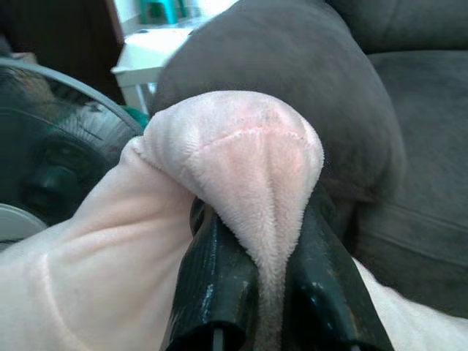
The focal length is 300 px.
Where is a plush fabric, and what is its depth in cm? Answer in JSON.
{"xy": [291, 50], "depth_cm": 28.1}
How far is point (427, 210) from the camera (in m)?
0.33
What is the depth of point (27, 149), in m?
0.34
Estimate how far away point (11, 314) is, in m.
0.12
